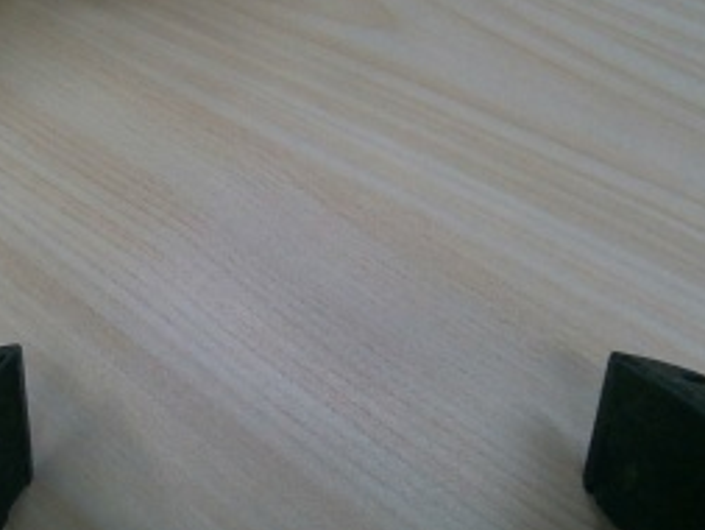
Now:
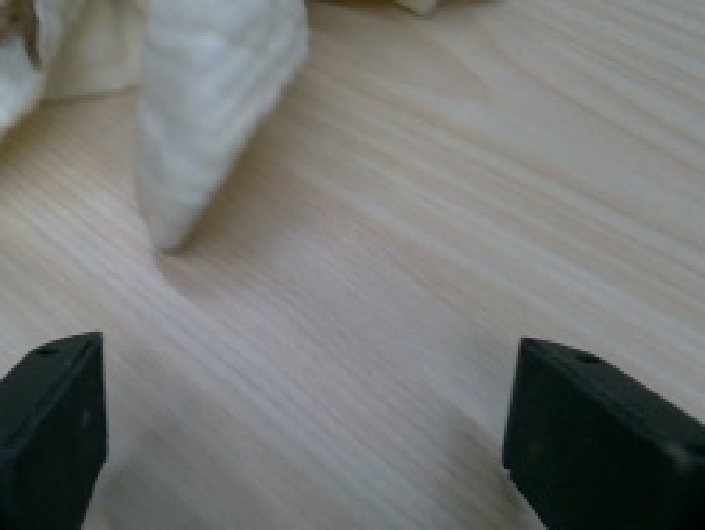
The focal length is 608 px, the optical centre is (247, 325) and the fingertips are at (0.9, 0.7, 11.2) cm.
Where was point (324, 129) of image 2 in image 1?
[216, 54]
